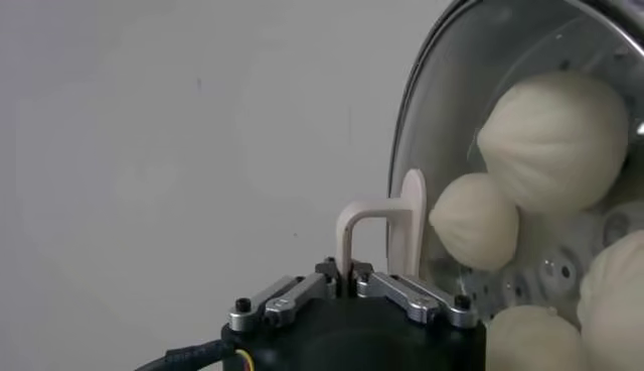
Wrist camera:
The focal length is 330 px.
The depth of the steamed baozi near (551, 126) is 16 cm.
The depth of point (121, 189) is 50 cm.
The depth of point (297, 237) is 52 cm.
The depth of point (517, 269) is 24 cm.
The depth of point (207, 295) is 54 cm.
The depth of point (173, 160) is 49 cm.
